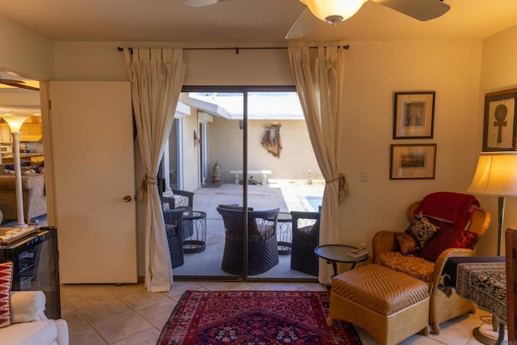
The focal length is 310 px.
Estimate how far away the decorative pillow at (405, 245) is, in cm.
285.5
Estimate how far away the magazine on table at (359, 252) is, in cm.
276.8
